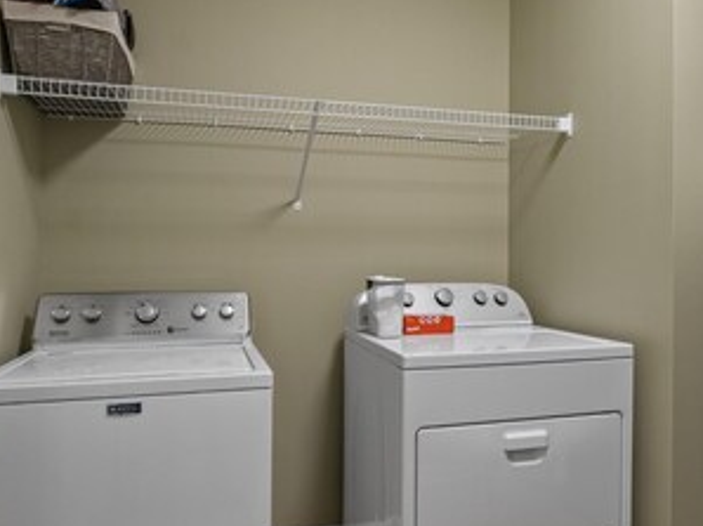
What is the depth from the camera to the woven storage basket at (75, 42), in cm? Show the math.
Edge pixels: (5, 37), (130, 50)
True size across the view ≈ 33.5 cm
Size in pixels = √((130 - 5)² + (50 - 37)²) = 126 px
Focal length ≈ 570 px
Distance = focal length × true size / size in pixels = 570 × 33.5 / 126 = 151.5 cm
